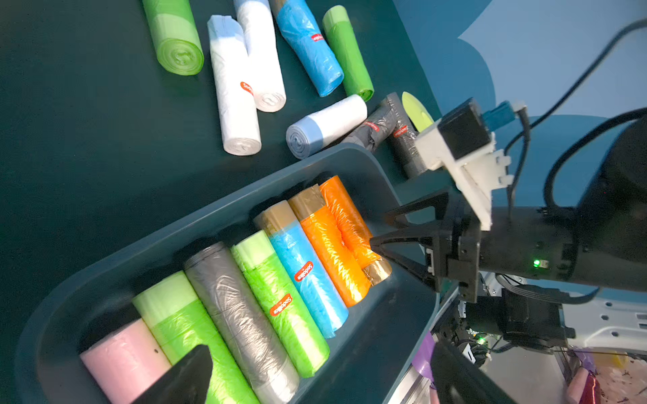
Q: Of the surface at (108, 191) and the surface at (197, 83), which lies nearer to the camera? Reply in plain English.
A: The surface at (108, 191).
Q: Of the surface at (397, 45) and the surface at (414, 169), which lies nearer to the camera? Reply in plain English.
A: The surface at (414, 169).
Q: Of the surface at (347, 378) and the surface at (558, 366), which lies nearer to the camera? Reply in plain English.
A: The surface at (347, 378).
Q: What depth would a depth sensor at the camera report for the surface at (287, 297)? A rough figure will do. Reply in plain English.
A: Roughly 9 inches.
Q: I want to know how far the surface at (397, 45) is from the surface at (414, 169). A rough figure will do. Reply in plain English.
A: Approximately 12 inches.
